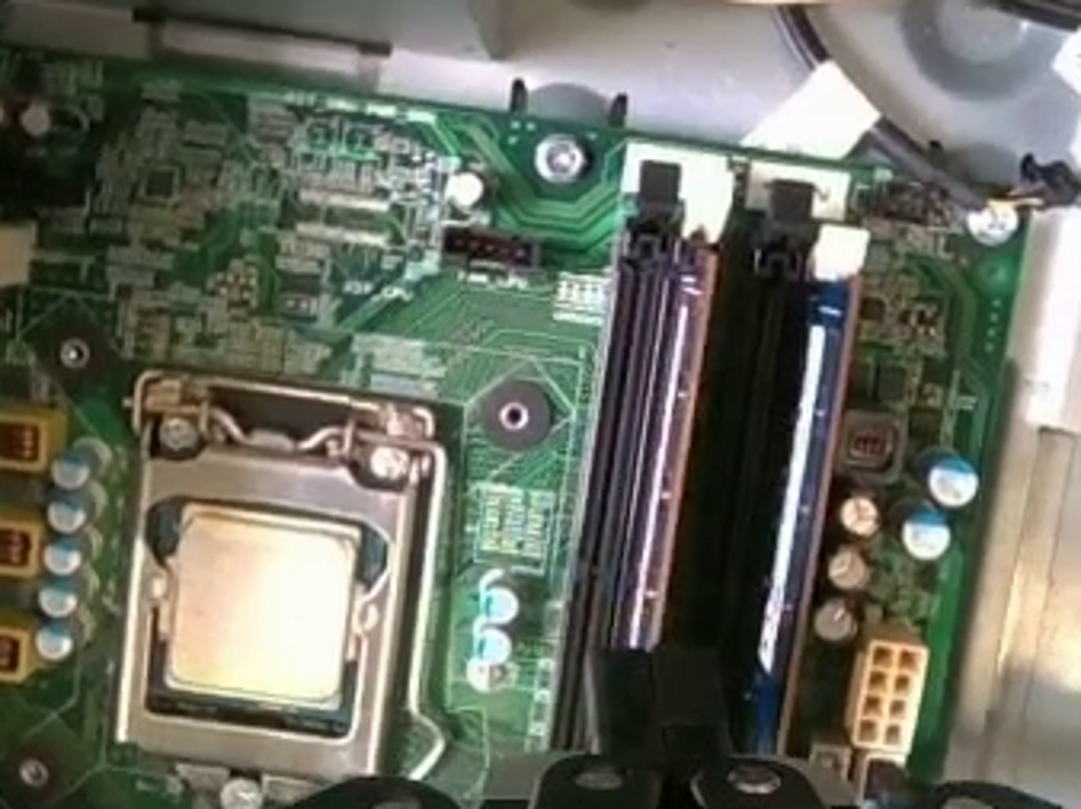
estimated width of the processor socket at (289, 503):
5.0 cm
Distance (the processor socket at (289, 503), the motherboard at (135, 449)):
2.8 cm
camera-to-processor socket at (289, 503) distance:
21.0 cm
